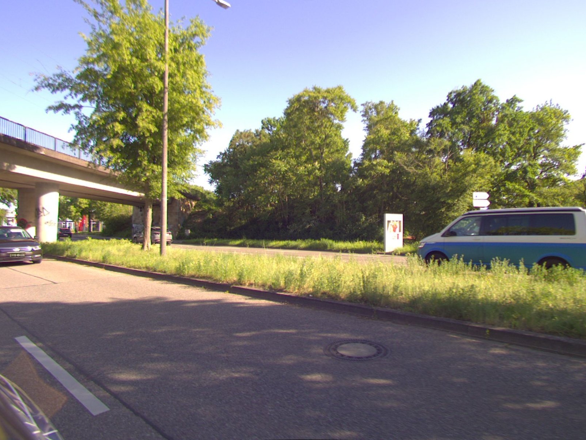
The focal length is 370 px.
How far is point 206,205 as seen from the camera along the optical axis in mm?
55431

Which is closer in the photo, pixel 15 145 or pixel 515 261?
pixel 515 261

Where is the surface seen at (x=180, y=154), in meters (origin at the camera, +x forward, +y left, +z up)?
(17.44, 5.29, 3.00)

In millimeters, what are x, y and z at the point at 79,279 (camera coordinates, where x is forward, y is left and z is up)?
(11363, 6430, -1742)

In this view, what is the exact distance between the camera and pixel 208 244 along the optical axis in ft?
125

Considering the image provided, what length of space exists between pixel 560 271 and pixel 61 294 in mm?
12002

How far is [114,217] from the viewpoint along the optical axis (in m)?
59.5

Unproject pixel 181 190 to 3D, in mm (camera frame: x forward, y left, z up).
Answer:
(16933, 5086, 1296)

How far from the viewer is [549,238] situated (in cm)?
884

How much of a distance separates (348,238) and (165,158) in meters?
19.9

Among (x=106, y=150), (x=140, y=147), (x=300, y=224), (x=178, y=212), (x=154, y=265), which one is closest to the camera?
(x=154, y=265)

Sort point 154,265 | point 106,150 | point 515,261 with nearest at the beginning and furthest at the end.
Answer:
1. point 515,261
2. point 154,265
3. point 106,150

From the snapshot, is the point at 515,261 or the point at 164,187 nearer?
the point at 515,261

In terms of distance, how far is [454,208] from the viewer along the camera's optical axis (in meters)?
27.0

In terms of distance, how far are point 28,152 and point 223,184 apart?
21138 millimetres

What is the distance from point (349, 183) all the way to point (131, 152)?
23.4 metres

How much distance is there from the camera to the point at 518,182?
104 feet

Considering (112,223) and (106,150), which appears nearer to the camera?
(106,150)

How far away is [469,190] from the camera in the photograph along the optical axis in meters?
25.8

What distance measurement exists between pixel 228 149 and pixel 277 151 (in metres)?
14.6

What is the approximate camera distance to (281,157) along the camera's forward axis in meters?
36.8

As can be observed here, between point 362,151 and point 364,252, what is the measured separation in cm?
1786

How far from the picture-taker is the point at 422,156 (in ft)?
118
